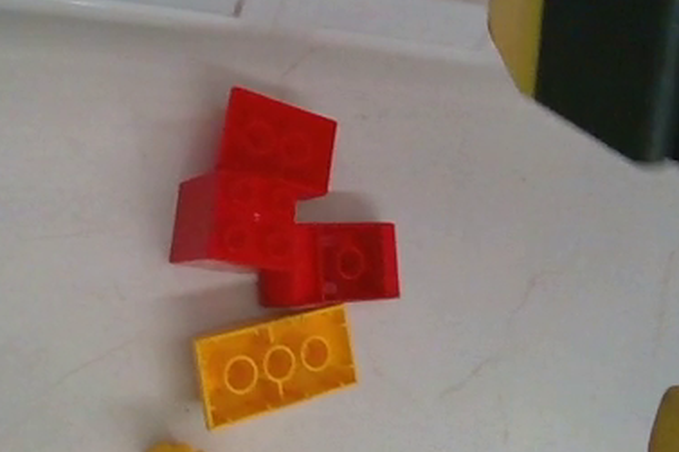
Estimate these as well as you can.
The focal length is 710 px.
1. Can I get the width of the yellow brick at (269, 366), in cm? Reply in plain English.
Edge to edge, the yellow brick at (269, 366) spans 3.1 centimetres.
